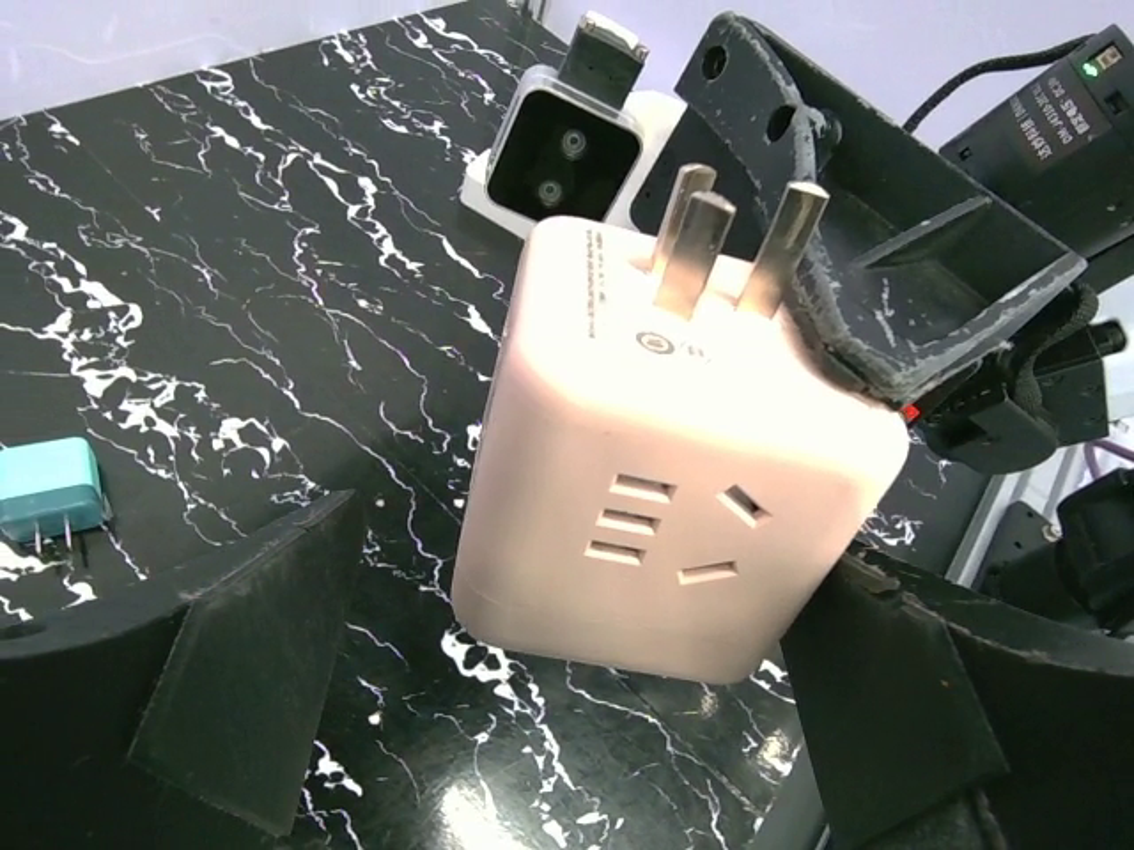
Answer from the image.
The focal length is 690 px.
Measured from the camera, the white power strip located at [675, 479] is 9cm away.
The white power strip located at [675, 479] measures 5cm across.
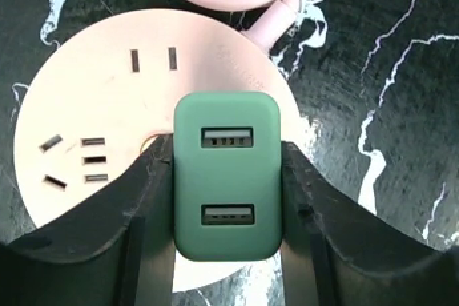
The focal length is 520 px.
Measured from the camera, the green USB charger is 13cm away.
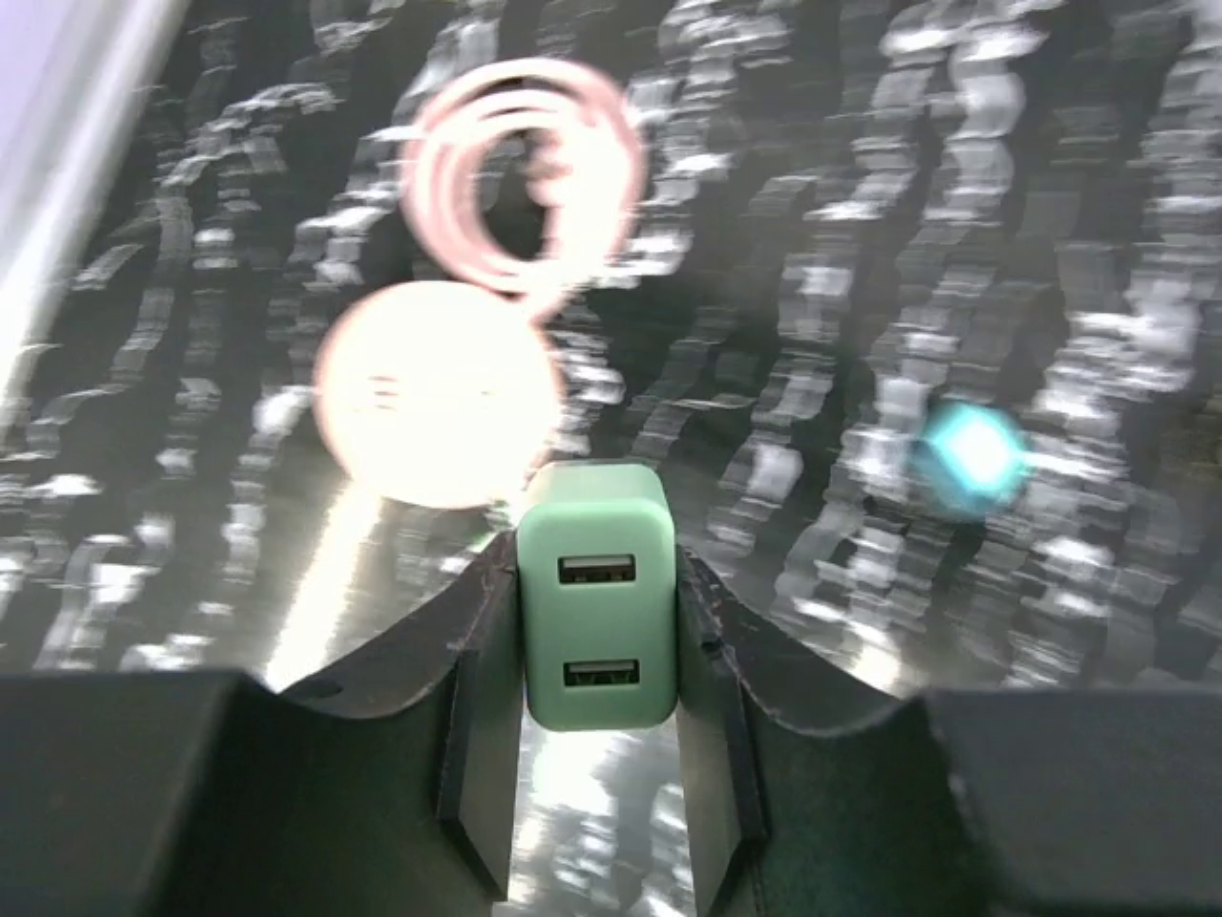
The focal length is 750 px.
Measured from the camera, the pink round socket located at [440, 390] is 33cm away.
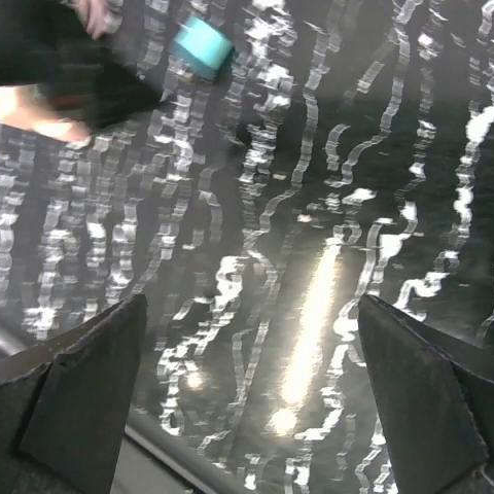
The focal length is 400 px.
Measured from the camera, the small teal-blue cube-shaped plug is 41cm away.
